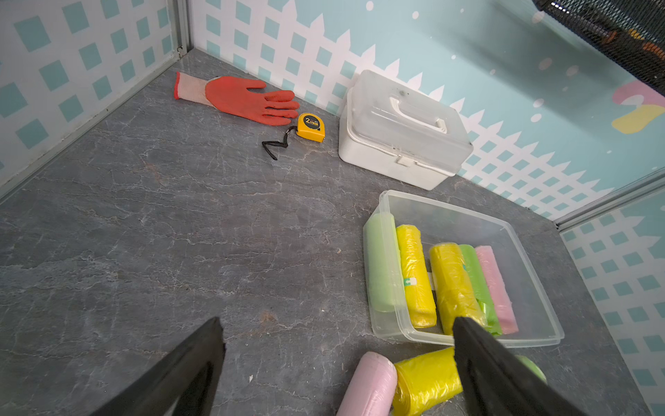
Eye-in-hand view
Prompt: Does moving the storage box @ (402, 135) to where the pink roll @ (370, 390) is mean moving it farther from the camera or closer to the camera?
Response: closer

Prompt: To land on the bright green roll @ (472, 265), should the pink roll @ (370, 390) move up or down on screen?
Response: up

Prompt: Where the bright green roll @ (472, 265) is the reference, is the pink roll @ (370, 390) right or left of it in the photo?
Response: left

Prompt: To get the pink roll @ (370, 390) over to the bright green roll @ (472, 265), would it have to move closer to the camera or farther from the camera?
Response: farther

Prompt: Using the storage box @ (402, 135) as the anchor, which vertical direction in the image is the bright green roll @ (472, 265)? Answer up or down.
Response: down

